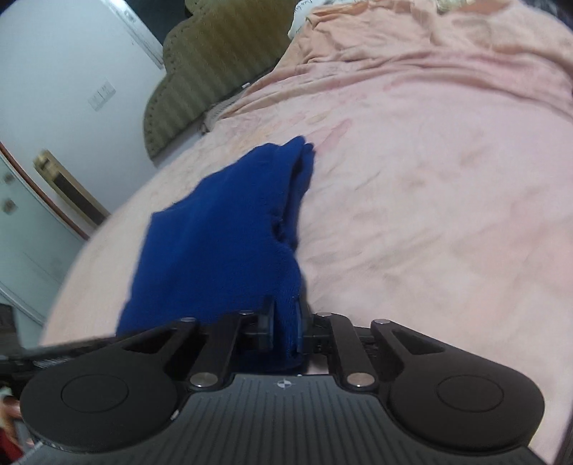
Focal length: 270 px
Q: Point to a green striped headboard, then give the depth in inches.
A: x=215, y=64, 47.7 inches
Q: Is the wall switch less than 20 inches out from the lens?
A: no
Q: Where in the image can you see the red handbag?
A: not in this picture
